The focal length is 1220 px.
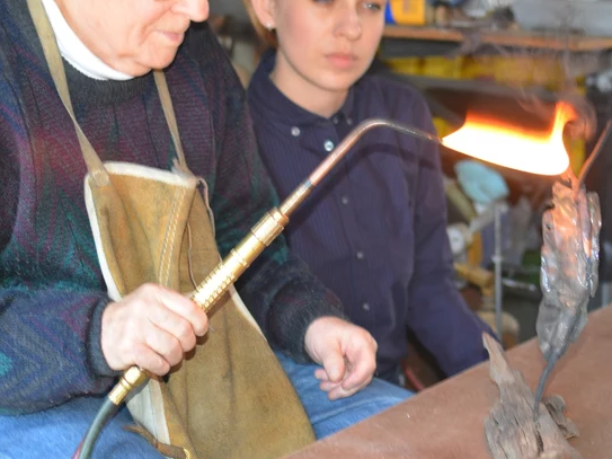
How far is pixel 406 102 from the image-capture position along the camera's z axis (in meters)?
2.87

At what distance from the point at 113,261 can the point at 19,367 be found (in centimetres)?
22

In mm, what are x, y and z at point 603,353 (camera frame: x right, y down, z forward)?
(502, 209, 2082)

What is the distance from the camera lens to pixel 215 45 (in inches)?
92.8

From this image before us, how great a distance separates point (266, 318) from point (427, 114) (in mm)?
845

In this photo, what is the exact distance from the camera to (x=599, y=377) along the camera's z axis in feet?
6.46

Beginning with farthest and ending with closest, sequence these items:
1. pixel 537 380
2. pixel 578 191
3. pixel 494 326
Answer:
pixel 494 326 → pixel 537 380 → pixel 578 191

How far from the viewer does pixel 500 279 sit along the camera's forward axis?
372 cm

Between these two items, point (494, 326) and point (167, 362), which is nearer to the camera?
point (167, 362)

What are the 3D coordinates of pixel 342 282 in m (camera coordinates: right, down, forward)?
(0.08, 0.12, 2.67)

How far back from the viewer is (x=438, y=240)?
285 cm

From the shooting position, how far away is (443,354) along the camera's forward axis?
2750 mm

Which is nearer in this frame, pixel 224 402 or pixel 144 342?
pixel 144 342

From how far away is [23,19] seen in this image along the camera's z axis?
1.99 meters

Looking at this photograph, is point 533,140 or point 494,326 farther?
point 494,326

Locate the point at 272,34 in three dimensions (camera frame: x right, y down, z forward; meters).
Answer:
(-0.08, -0.45, 2.82)

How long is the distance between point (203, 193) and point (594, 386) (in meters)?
0.73

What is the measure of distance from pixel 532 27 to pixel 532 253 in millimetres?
736

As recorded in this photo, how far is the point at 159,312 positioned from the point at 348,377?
0.52 m

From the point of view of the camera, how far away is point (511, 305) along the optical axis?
3.85 m

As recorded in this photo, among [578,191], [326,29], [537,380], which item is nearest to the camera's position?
[578,191]

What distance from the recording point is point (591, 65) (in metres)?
3.51

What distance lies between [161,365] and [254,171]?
72cm
